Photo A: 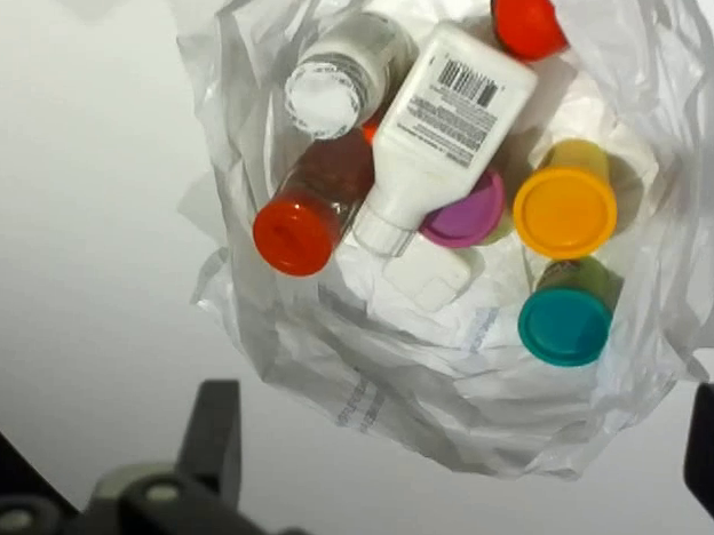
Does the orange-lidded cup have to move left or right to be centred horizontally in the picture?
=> Left.
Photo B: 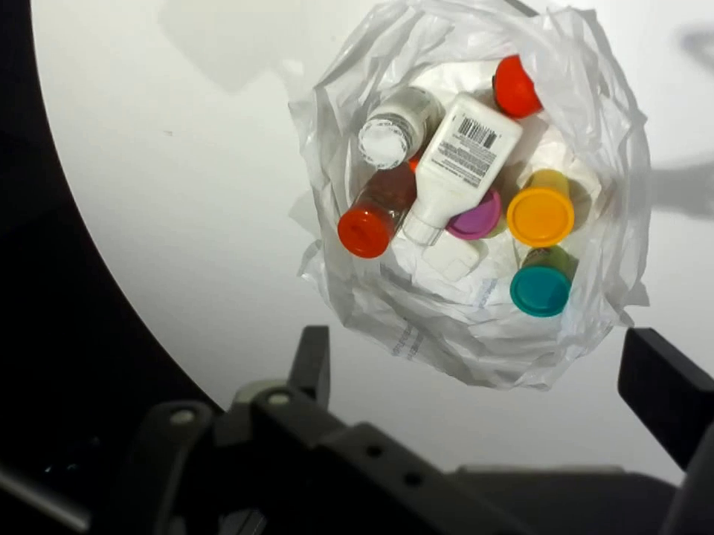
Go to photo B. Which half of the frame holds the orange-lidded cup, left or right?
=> Right.
